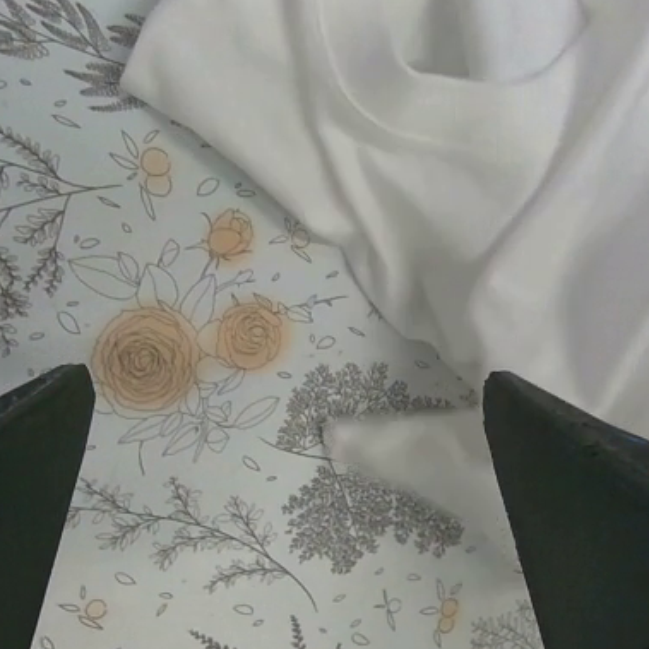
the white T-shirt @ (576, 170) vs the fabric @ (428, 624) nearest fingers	The white T-shirt.
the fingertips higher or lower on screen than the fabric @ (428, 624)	Higher.
